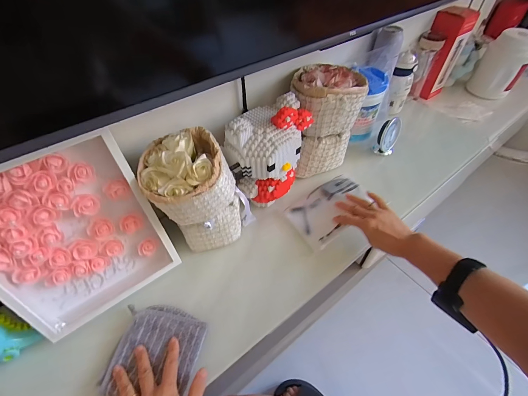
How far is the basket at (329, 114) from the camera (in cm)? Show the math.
Edges: (328, 63), (328, 171)
True size ≈ 24.2 cm
Apparent size = 171 - 63 = 108 px
Focal length ≈ 270 px
Depth = focal length * true size / apparent size = 270 * 24.2 / 108 = 60.5 cm
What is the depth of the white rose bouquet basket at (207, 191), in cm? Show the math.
Edges: (163, 136), (221, 247)
True size ≈ 22.5 cm
Apparent size = sqrt((221 - 163)^2 + (247 - 136)^2) = 125 px
Depth = focal length * true size / apparent size = 270 * 22.5 / 125 = 48.6 cm
